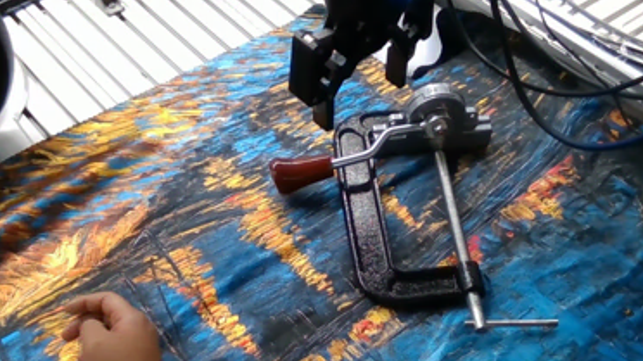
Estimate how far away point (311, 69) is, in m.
0.653
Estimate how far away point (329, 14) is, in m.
0.650
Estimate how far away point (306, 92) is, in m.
0.669
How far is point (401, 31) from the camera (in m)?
0.695
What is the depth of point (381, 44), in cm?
69.6
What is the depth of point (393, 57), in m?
0.747
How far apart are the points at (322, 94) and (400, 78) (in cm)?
10.4
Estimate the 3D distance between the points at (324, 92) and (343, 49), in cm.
4.0
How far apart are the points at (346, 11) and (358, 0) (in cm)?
1.5
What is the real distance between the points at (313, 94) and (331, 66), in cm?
3.0
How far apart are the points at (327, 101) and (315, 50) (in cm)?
6.4
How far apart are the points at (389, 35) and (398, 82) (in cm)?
7.6
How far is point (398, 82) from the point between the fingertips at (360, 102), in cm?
4.4
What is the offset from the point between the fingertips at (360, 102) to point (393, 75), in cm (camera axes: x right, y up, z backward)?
3.2, 2.9, -1.2
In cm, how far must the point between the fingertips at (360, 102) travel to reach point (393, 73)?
4.5
